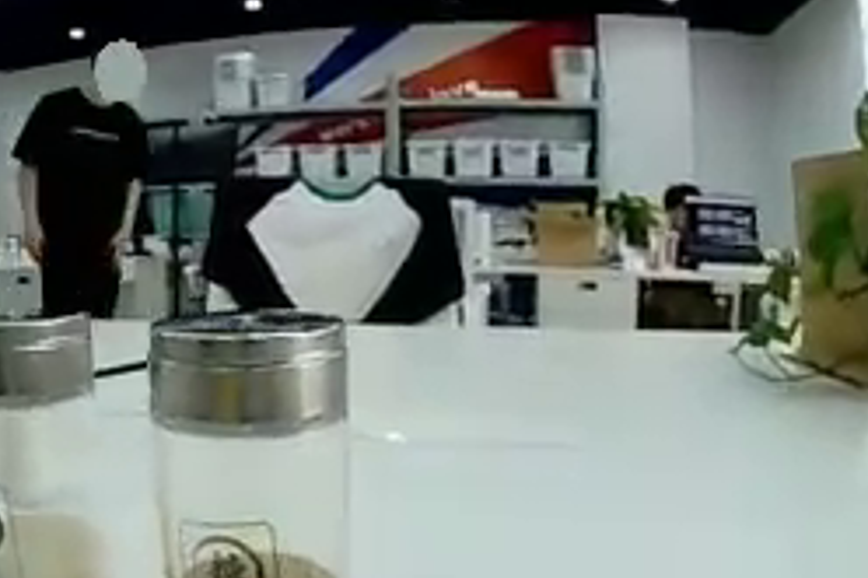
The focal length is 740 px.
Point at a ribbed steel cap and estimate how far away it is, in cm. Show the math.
Pixel: (260, 369)
Endpoints: (152, 373), (344, 373)
Span in pixels = 344 − 152 = 192 px
Physical span ≈ 4.9 cm
Depth = focal length × physical span ÷ span in pixels = 740 × 4.9 ÷ 192 = 18.9 cm
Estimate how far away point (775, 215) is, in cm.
453.0
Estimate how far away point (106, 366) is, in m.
0.797
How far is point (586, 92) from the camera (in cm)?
473.3
